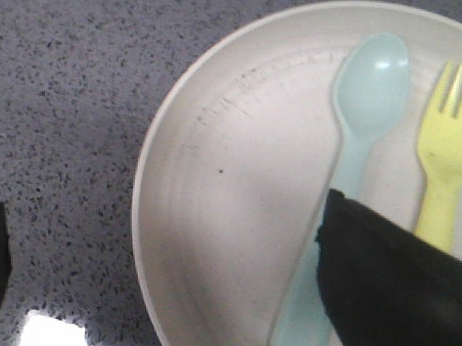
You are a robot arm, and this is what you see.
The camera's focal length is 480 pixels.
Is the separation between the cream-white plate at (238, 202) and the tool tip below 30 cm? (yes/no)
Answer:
yes
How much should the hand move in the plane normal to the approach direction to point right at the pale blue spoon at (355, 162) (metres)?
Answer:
right 0.092 m, then down 0.024 m
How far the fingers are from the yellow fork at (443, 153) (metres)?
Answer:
0.171 m
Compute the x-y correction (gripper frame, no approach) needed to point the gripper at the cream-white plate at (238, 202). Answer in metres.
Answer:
right 0.039 m, then down 0.045 m
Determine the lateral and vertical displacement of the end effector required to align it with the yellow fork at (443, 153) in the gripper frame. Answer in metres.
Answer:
right 0.132 m, then down 0.020 m
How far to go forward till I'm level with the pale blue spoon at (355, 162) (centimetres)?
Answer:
10.5 cm
